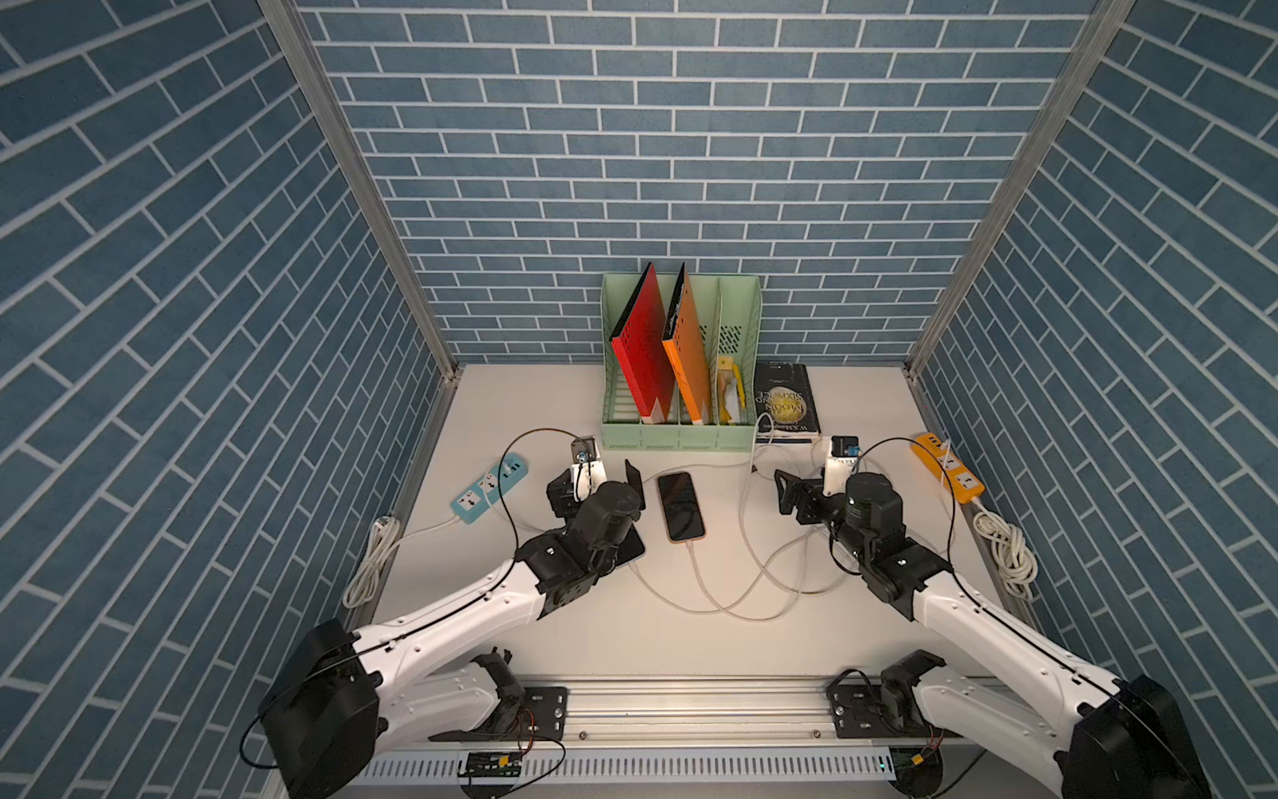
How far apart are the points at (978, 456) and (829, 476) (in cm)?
52.1
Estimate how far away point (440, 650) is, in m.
0.465
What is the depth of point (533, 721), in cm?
73.8
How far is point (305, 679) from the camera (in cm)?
41.9
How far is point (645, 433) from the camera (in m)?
1.018
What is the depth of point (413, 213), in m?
0.962
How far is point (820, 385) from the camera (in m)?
1.211
